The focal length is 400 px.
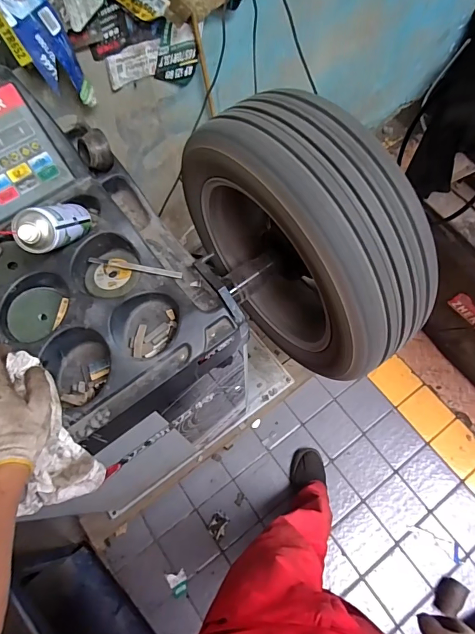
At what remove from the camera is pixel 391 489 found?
53.45 inches

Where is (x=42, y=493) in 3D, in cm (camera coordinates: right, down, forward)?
(-28.4, 25.6, 58.4)

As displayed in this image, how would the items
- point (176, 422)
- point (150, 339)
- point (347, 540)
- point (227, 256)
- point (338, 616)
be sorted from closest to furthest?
1. point (338, 616)
2. point (150, 339)
3. point (176, 422)
4. point (227, 256)
5. point (347, 540)

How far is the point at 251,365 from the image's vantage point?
136.3 centimetres

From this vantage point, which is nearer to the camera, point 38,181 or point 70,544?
point 38,181

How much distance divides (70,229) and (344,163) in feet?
1.446

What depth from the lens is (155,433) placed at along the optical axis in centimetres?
84.2

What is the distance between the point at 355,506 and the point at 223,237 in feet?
3.195

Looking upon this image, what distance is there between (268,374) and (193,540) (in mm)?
596

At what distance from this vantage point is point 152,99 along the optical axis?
111.5cm

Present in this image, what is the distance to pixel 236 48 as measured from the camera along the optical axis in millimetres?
1144

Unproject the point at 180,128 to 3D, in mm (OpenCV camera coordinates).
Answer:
(-178, -585, 1245)

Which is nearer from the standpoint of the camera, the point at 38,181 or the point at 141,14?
the point at 38,181

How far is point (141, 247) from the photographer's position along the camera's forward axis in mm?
698

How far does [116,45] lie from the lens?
95.2 centimetres

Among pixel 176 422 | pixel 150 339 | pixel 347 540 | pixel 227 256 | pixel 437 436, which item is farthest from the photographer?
pixel 437 436

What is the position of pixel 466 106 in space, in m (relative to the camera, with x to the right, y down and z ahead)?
(0.531, -0.487, 0.930)

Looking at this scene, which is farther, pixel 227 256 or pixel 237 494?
pixel 237 494

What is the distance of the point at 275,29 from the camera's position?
43.97 inches

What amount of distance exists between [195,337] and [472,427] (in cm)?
126.0

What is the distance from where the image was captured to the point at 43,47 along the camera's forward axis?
0.816 m

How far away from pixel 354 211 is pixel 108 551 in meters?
1.289

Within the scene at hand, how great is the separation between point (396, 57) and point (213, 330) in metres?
1.723
